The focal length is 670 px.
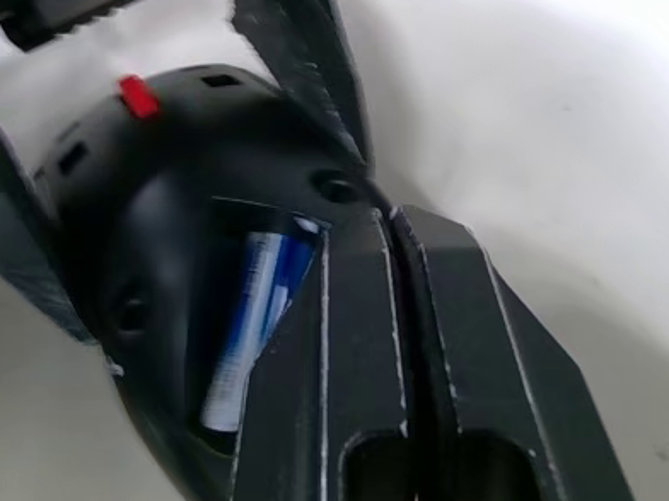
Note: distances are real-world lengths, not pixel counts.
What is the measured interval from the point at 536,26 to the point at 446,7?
25 millimetres

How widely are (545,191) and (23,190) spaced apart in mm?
106

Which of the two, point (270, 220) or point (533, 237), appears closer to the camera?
point (270, 220)

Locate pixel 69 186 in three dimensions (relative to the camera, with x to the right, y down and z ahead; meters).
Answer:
(-0.055, -0.013, 0.135)

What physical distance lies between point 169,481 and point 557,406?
8.1cm

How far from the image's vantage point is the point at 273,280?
0.378 feet

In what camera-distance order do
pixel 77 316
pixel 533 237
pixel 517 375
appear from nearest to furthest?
pixel 517 375 → pixel 77 316 → pixel 533 237

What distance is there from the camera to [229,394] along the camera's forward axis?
0.110 meters

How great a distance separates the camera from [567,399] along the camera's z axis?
0.065 meters

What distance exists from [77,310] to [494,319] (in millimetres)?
78

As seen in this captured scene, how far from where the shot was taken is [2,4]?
133 mm

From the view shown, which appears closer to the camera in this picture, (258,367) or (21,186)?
(258,367)

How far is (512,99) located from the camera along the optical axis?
0.523ft

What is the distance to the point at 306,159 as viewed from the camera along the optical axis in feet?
0.412

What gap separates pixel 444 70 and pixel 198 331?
3.78 inches

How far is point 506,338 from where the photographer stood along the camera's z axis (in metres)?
0.067

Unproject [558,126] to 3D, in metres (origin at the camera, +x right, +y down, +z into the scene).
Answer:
(0.052, -0.029, 0.153)

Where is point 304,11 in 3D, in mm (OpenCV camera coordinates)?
(-6, -47, 126)

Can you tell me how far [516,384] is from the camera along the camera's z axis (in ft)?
0.208

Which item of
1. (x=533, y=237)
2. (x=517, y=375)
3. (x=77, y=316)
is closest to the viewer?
(x=517, y=375)

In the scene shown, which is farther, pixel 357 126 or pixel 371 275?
pixel 357 126

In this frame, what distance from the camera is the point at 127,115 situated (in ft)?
0.449
